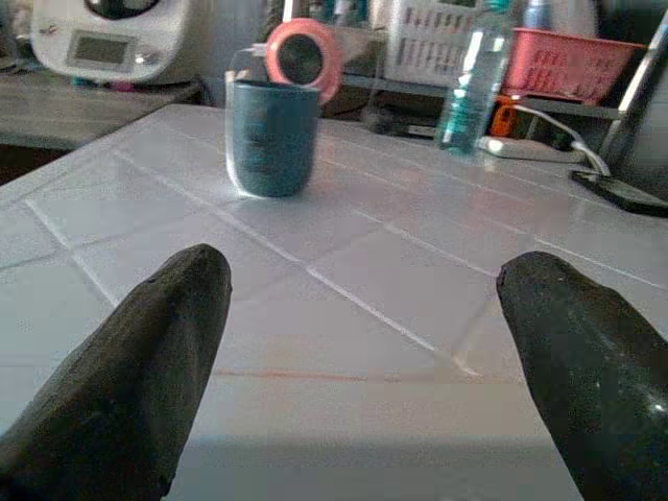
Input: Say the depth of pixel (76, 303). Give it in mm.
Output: Around 192 mm
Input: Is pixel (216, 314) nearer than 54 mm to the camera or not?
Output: No
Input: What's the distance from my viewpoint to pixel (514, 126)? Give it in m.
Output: Around 0.777 m
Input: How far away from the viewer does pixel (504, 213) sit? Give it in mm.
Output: Around 406 mm
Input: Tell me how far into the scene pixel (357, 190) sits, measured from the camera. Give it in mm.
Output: Around 398 mm
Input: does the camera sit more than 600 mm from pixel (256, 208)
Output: No
